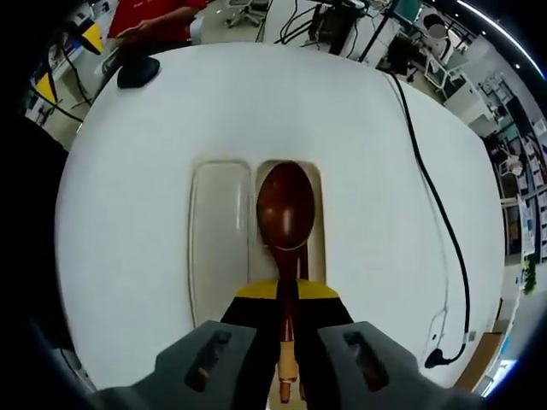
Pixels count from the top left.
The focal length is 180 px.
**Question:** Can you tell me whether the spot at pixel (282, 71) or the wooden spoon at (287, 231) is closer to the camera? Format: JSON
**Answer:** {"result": "wooden spoon at (287, 231)"}

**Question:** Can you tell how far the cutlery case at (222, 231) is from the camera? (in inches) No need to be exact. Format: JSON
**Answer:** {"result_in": 5}

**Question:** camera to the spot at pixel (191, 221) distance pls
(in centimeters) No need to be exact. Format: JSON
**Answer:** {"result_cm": 14}

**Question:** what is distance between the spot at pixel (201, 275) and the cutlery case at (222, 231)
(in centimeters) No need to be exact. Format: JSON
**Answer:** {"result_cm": 4}

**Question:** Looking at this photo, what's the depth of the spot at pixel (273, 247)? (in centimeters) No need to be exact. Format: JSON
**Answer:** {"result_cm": 12}

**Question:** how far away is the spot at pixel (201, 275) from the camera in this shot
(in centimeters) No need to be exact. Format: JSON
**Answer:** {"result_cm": 13}

